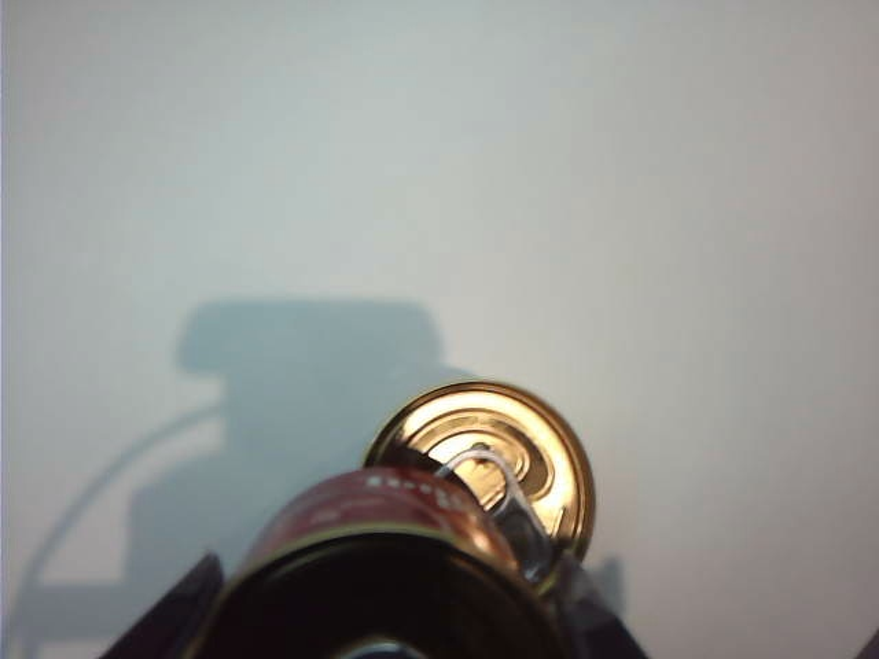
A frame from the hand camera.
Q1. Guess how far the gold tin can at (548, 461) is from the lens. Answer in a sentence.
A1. It's about 0.141 metres away.

